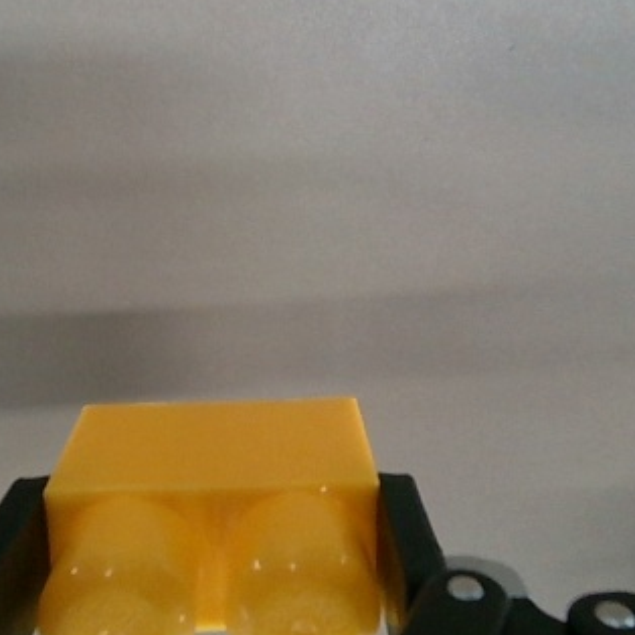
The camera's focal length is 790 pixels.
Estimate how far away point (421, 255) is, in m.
0.283
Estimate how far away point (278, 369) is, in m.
0.287
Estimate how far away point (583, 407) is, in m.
0.310
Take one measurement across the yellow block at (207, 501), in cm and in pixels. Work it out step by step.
Real size ≈ 4.8 cm
Edges: (206, 403), (210, 630)
Size in pixels = √((210 − 206)² + (630 − 403)²) = 227 px
